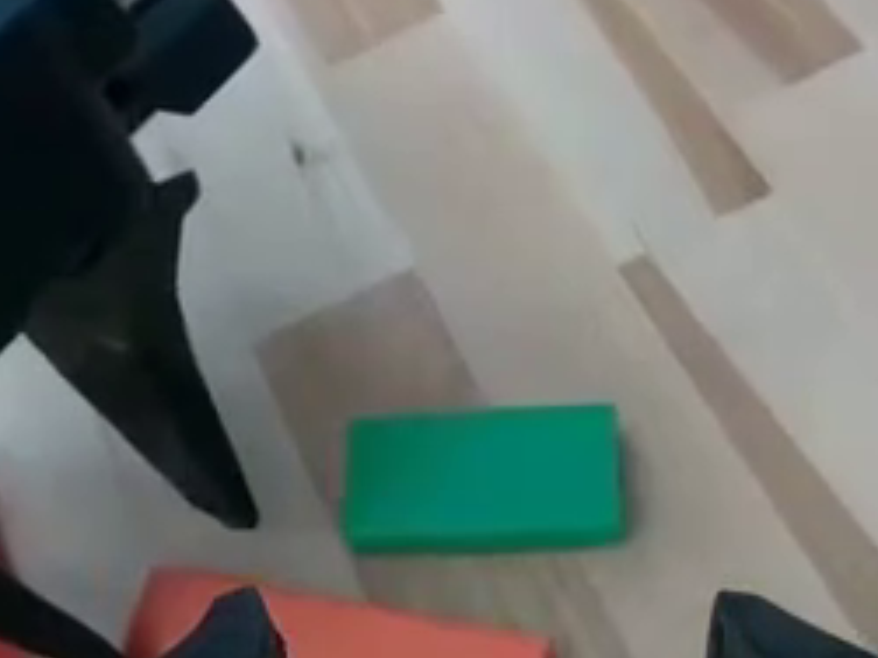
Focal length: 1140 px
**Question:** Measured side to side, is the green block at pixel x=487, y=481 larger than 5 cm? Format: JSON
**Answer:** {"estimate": false}

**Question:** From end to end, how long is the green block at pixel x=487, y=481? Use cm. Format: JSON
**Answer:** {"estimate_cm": 5.9}

